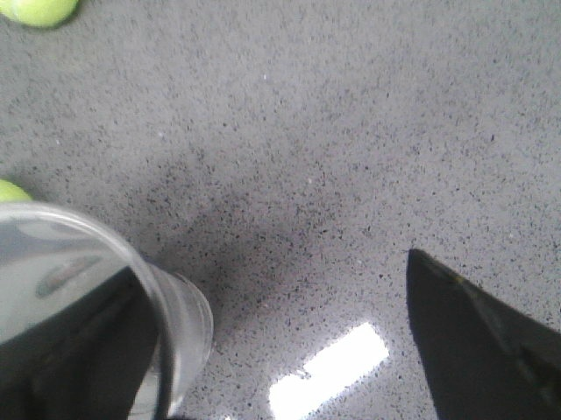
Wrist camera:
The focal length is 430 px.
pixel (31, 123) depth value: 33 centimeters
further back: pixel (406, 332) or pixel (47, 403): pixel (406, 332)
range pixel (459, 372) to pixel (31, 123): 34 centimeters
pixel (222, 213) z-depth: 32 centimeters
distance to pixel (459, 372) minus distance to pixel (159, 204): -23 centimeters
